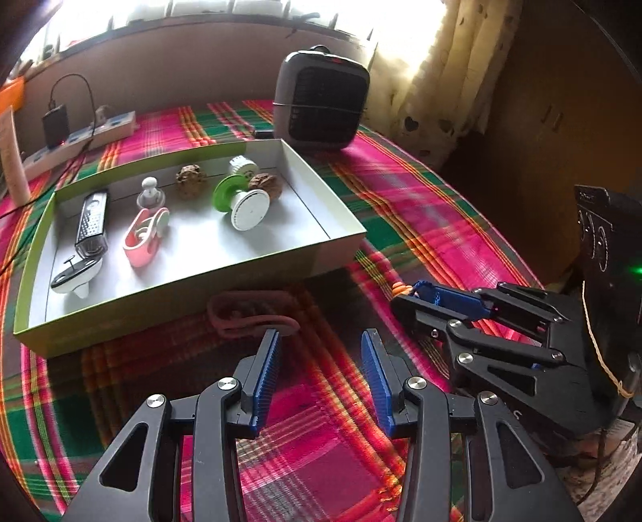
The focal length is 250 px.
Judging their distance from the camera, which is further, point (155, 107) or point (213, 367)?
point (155, 107)

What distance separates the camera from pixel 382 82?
0.551 meters

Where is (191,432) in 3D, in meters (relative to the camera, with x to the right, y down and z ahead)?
(-0.044, 0.054, 0.062)

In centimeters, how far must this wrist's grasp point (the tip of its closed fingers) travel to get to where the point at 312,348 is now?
1.3

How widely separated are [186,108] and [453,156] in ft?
3.135

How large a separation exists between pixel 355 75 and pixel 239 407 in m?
0.330

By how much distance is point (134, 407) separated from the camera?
88 mm

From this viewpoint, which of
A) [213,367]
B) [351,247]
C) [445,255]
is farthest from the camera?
[445,255]

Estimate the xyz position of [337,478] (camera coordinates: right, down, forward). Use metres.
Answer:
(0.008, 0.105, 0.094)

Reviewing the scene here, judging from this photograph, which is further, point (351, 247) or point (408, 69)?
point (408, 69)

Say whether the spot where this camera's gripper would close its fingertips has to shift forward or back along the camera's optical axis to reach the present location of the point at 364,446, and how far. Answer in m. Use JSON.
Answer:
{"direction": "back", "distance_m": 0.023}

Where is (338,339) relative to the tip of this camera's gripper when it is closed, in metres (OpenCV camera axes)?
(0.011, 0.005, 0.016)

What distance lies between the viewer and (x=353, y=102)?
0.254 meters

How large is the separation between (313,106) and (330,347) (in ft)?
0.852

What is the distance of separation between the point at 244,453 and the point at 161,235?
0.502ft

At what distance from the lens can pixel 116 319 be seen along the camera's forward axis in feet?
0.310

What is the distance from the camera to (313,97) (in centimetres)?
23.5

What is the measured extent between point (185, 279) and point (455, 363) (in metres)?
0.129

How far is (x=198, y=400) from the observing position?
0.216 ft

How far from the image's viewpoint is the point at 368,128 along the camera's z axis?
45.0 centimetres

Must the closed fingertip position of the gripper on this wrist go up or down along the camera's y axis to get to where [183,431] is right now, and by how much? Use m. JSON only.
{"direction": "down", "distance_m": 0.019}

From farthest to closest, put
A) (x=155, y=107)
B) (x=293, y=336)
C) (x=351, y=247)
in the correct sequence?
(x=155, y=107)
(x=351, y=247)
(x=293, y=336)

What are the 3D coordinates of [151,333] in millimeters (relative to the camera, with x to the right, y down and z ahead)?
(-98, 35, 115)

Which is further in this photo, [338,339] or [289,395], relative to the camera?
[338,339]

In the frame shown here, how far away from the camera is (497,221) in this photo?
784mm

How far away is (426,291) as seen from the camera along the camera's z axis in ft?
0.523

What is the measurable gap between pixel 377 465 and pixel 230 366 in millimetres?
97
